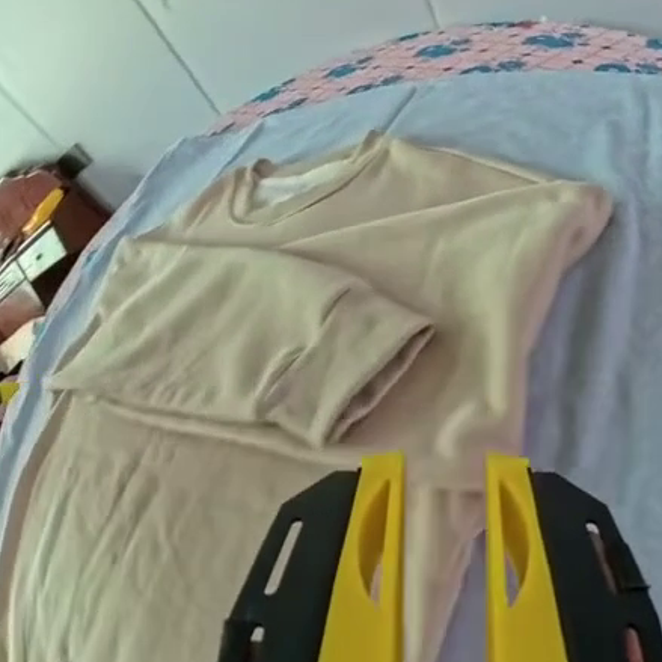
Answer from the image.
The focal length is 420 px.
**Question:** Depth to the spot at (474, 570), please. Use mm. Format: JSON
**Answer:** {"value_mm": 179}

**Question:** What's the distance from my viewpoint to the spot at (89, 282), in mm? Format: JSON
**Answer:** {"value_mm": 679}

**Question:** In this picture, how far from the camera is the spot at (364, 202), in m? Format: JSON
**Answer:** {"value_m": 0.394}

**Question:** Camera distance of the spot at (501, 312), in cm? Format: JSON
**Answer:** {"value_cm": 22.9}

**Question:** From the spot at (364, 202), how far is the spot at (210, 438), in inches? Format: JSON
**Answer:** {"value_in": 9.5}

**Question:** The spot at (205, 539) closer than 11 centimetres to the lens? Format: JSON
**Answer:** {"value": false}

